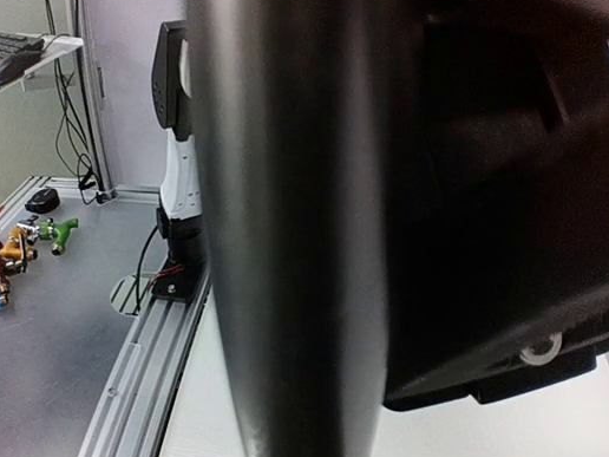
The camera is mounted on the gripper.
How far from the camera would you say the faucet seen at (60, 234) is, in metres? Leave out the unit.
0.686
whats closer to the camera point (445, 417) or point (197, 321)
point (445, 417)
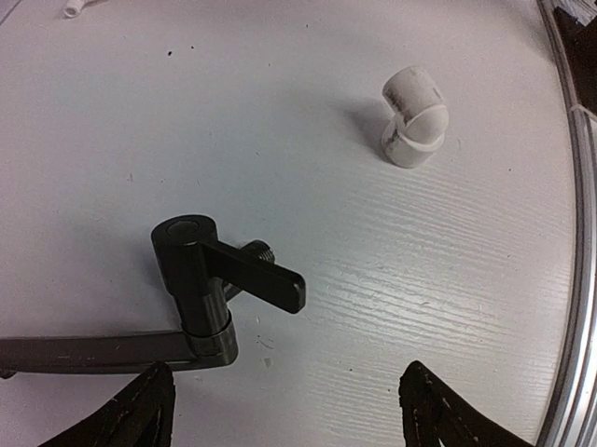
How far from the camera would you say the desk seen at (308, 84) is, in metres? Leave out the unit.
0.226
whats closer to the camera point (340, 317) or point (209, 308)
point (209, 308)
